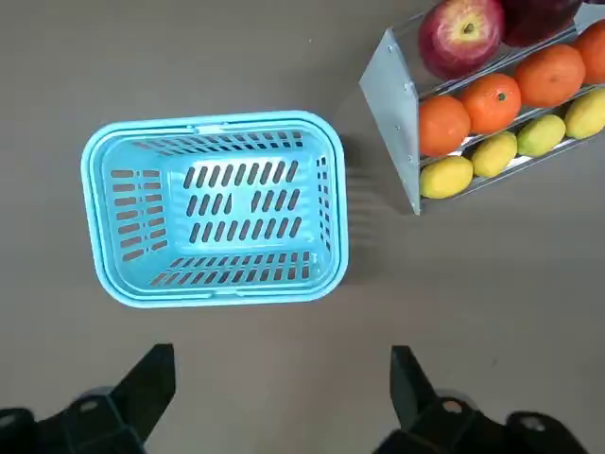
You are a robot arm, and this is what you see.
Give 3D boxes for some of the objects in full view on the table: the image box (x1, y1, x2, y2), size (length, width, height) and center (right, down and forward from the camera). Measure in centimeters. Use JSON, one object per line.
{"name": "blue plastic basket", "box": [81, 112, 348, 308], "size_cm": [31.7, 22.8, 18.0], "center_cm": [-10.6, -2.9, 53.7]}

